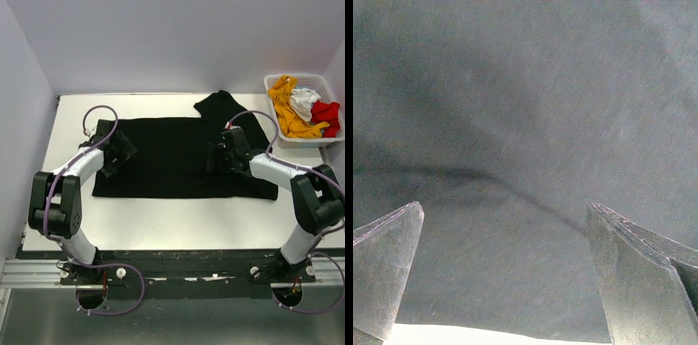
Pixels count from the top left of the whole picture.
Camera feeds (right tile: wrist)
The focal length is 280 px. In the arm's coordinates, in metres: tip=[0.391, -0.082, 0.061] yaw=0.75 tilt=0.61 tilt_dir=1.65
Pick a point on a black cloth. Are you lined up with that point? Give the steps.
Black cloth: at (522, 108)
Spot straight below the gripper: (482, 181)
Gap right in the picture ≈ 0.029 m
Gap up in the picture ≈ 0.046 m
Picture right, in the arm's axes = (cos(yaw), sin(yaw)) = (cos(0.75), sin(0.75)) = (0.732, 0.682)
Picture up, in the arm's axes = (-sin(yaw), cos(yaw)) = (-0.682, 0.732)
Move = gap right × picture right + gap up × picture up = 0.029 × (0.732, 0.682) + 0.046 × (-0.682, 0.732) = (-0.010, 0.053) m
Target = tip + move = (0.391, -0.082) + (-0.010, 0.053) = (0.381, -0.029) m
Distance to move = √((-0.010)² + 0.053²) = 0.054 m
Lined up (within 0.02 m)? 0.054 ≥ 0.02, so no
